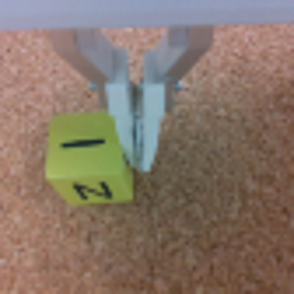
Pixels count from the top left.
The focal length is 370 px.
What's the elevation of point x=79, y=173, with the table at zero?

around 4.0 cm

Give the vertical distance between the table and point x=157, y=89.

around 2.1 cm

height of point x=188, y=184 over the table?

around 0.0 cm

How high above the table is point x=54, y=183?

around 3.4 cm

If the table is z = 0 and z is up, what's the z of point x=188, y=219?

around 0.0 cm

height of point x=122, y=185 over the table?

around 2.5 cm

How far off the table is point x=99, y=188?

around 2.3 cm

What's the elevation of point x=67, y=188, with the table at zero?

around 2.6 cm

